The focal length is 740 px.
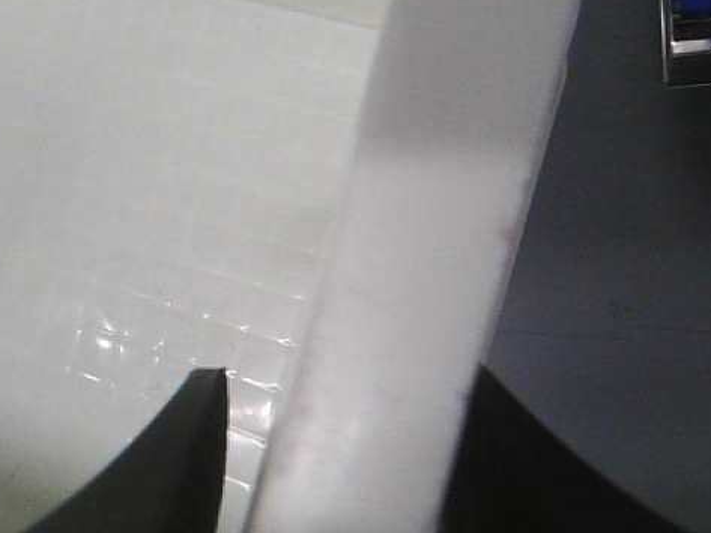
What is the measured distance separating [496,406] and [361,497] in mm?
28

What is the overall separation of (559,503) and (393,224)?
3.4 cm

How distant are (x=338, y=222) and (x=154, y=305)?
224 millimetres

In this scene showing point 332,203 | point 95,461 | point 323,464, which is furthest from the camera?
point 332,203

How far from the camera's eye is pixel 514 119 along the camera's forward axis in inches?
3.30

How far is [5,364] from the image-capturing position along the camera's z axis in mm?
304

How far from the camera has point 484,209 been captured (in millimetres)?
83

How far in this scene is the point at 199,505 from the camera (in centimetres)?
9.8

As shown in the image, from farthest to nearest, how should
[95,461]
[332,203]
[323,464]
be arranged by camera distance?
[332,203] > [95,461] > [323,464]

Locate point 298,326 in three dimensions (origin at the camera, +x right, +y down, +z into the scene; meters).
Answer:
(-0.026, 0.028, 0.343)

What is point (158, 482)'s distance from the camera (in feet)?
0.27

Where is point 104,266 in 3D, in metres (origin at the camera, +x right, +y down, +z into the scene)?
(-0.102, 0.000, 0.300)

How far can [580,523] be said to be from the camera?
7.6 centimetres

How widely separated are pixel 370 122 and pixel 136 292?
0.757ft

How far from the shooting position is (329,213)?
1.072ft

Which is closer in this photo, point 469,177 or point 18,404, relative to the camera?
point 469,177

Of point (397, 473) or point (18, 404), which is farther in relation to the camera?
point (18, 404)

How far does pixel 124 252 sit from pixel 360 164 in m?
0.23

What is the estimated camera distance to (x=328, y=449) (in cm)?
8.0

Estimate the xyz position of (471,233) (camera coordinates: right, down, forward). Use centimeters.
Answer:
(1.3, -0.4, 8.4)

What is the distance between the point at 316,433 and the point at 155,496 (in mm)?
19

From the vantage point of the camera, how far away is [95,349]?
0.30 meters

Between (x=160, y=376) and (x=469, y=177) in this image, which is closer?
(x=469, y=177)
